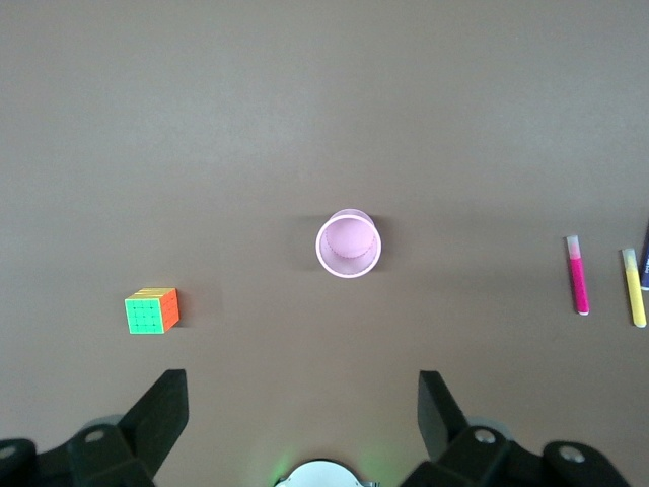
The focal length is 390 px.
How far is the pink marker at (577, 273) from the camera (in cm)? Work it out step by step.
Physical size ≈ 13.1 cm
Endpoints: (571, 235), (584, 315)
Apparent size = √((584 - 571)² + (315 - 235)²) = 81 px
Distance = focal length × physical size / apparent size = 390 × 13.1 / 81 = 63.1 cm
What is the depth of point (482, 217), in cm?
61.9
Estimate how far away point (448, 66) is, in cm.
57.6
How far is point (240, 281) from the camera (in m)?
0.675
